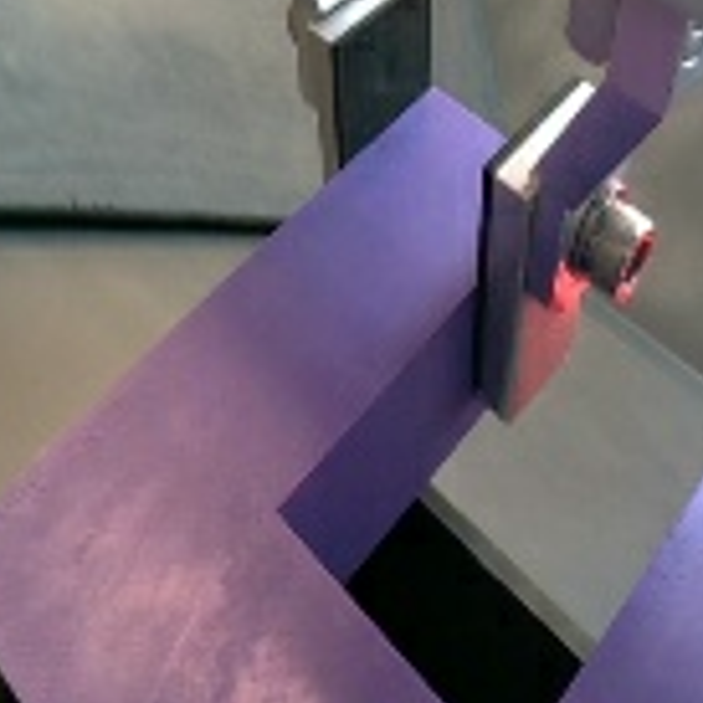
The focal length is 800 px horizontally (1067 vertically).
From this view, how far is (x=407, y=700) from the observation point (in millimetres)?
94

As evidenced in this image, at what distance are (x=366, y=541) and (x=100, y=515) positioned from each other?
4.3 cm

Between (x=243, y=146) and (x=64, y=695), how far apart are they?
292 mm

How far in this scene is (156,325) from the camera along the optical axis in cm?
27.4

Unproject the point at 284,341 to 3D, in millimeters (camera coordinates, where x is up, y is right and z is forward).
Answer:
(1, -10, 123)

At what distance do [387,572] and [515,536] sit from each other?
12.3cm

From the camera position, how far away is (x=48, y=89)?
0.299 m

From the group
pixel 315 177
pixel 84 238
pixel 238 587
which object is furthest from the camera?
pixel 315 177

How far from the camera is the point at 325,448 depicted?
11.2cm

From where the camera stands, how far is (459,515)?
5.73 inches

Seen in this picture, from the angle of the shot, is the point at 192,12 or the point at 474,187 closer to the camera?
the point at 474,187

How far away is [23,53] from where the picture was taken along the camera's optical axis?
295 millimetres

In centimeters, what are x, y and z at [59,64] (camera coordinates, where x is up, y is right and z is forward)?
(7.8, -10.6, 30.6)

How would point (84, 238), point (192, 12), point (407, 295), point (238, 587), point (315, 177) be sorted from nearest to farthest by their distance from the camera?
point (238, 587) < point (407, 295) < point (84, 238) < point (192, 12) < point (315, 177)

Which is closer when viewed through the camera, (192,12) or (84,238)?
(84,238)

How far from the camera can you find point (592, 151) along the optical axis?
0.112 m

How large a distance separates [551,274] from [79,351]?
167mm

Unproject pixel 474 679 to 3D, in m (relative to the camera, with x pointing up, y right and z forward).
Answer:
(-0.044, 0.022, 0.140)

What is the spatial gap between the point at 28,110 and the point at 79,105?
2.1 cm

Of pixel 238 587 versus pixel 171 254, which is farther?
pixel 171 254

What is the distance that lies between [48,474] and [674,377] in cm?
44.7

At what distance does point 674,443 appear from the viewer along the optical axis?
1.303ft

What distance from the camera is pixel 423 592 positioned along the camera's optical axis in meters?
0.145
